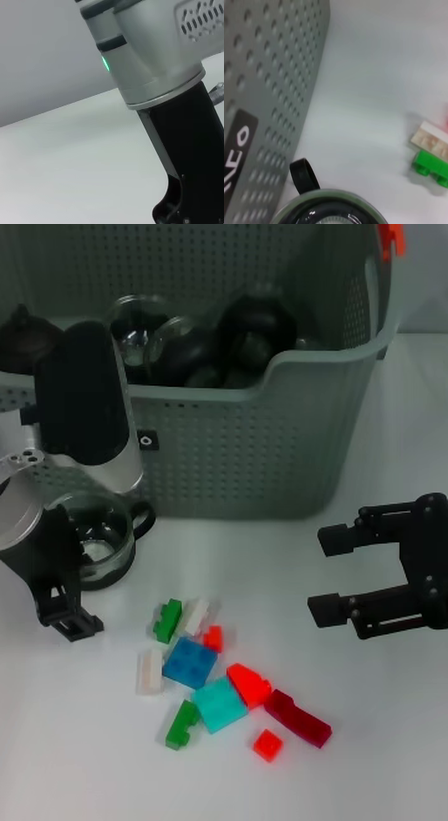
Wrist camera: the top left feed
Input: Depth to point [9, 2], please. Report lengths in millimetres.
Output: 719 mm
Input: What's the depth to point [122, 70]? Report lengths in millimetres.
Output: 309 mm
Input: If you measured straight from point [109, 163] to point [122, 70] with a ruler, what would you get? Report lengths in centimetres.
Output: 29.0 cm
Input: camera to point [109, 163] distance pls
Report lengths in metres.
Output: 0.587 m
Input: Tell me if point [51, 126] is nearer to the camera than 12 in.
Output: no
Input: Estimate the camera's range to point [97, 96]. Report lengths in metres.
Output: 0.758 m
